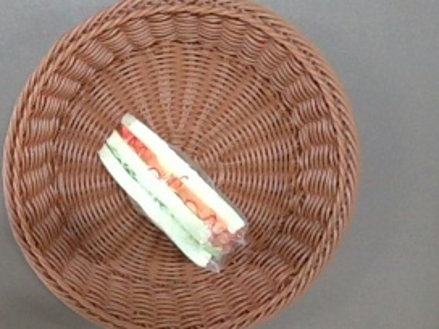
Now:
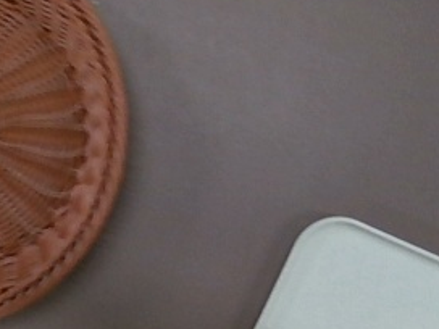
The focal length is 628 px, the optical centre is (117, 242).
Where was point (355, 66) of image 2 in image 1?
out of view
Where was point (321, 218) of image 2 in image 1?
out of view
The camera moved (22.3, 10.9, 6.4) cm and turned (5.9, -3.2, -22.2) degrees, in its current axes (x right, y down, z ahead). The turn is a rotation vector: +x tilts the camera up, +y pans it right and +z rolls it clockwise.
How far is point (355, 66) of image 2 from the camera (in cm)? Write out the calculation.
Match in image 1: out of view, so can't triangulate
Depth ≈ 45.4 cm
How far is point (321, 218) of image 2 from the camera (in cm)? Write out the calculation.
Match in image 1: out of view, so can't triangulate
Depth ≈ 46.9 cm
